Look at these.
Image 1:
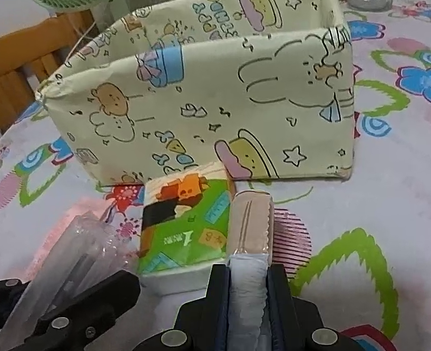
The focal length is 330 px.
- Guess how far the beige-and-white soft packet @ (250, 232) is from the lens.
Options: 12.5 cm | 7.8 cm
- 12.5 cm
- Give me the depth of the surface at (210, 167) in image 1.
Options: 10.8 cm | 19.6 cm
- 19.6 cm
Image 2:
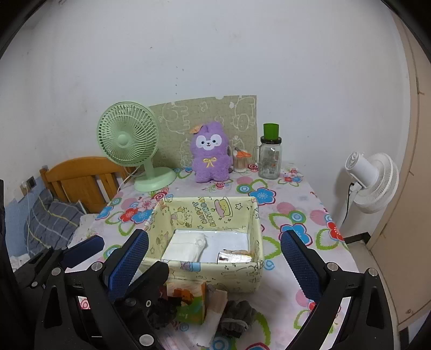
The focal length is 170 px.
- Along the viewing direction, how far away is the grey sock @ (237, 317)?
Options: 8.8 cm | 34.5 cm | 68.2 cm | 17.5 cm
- 17.5 cm
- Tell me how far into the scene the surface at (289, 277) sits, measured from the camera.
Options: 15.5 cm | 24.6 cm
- 24.6 cm
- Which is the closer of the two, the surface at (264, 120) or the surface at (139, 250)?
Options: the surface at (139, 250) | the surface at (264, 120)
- the surface at (139, 250)
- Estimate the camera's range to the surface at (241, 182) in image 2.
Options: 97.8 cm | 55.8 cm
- 55.8 cm
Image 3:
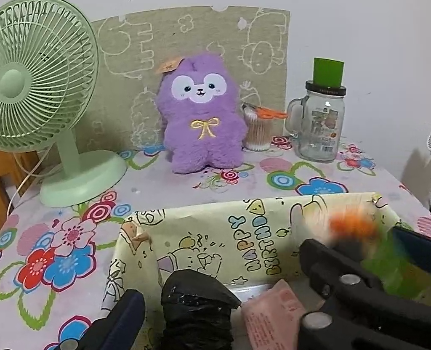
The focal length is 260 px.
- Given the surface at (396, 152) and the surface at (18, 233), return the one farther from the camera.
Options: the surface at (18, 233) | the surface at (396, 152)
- the surface at (396, 152)
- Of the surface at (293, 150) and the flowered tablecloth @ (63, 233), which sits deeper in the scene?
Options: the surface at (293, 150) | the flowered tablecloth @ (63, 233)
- the surface at (293, 150)
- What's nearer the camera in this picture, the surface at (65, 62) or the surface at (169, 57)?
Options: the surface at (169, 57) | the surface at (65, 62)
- the surface at (65, 62)
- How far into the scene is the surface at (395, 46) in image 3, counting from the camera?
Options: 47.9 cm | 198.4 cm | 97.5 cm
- 47.9 cm
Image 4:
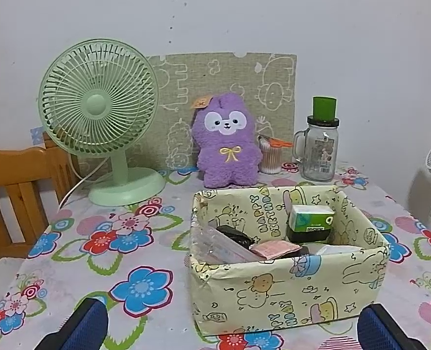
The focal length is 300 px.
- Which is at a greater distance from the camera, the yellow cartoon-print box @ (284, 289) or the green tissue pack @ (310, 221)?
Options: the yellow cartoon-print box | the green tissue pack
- the green tissue pack
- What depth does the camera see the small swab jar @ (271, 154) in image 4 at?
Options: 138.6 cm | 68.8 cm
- 68.8 cm
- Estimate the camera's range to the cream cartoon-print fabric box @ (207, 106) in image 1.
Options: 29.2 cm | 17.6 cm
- 17.6 cm
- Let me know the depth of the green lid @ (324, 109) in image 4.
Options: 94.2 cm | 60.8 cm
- 60.8 cm
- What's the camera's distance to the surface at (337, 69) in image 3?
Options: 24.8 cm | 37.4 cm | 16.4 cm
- 37.4 cm
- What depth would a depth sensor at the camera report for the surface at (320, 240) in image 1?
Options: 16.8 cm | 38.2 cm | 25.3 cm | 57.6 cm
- 16.8 cm
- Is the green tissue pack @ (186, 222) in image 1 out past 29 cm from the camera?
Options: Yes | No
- No
